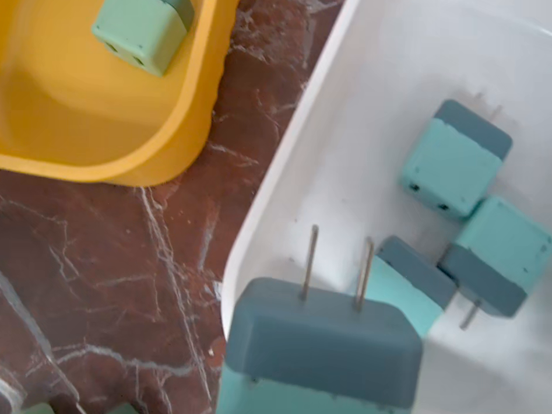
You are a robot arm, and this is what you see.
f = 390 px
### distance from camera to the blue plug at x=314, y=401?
78 millimetres

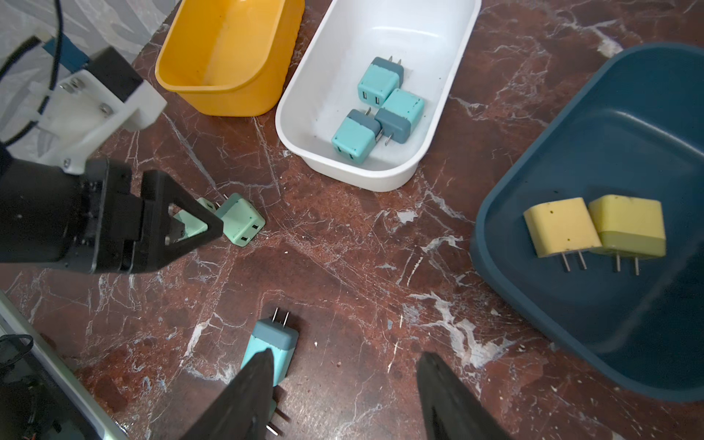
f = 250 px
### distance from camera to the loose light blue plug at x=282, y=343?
234 millimetres

